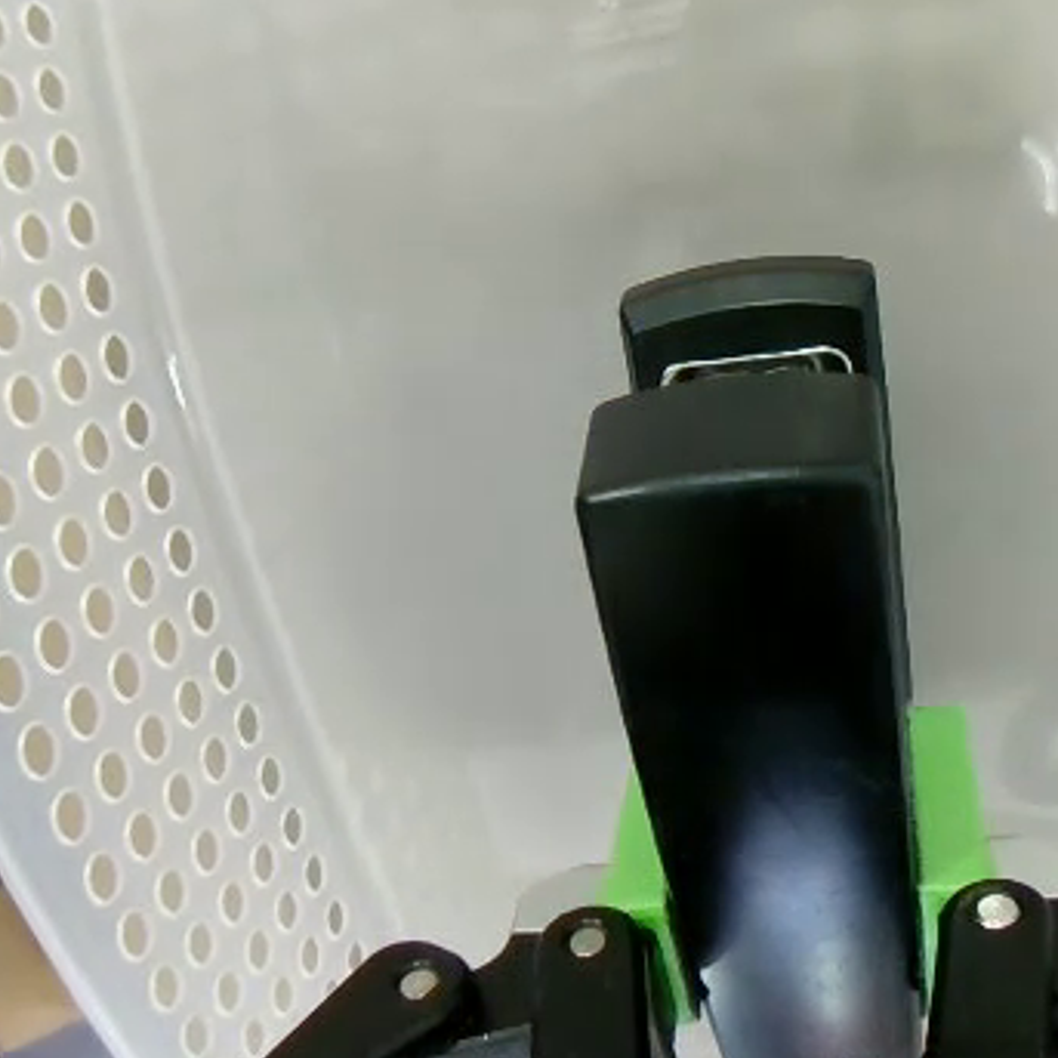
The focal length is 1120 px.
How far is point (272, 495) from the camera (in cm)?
19.0
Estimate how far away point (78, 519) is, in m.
0.157
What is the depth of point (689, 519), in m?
0.094
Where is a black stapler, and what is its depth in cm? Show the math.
Pixel: (751, 781)
Edges: (617, 699), (909, 675)
Apparent size = sqrt((909 - 617)^2 + (699 - 675)^2) = 293 px
True size: about 2.7 cm
Distance = focal length * true size / apparent size = 1120 * 2.7 / 293 = 10.3 cm
